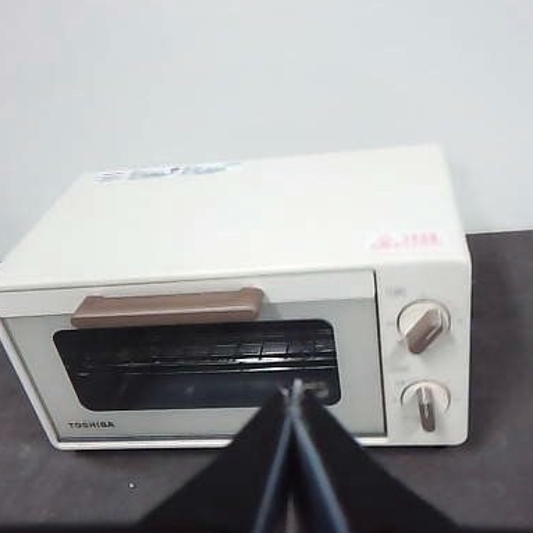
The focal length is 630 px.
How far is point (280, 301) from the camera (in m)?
0.445
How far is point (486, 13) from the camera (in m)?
0.678
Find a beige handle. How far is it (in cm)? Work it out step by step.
Location: (202, 306)
Opposite edges: (73, 313), (261, 303)
Size in pixels = sqrt((261 - 73)^2 + (313 - 303)^2) = 188 px
True size: about 13.2 cm
Depth = focal length * true size / size in pixels = 630 * 13.2 / 188 = 44.2 cm
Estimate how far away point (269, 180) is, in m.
0.557
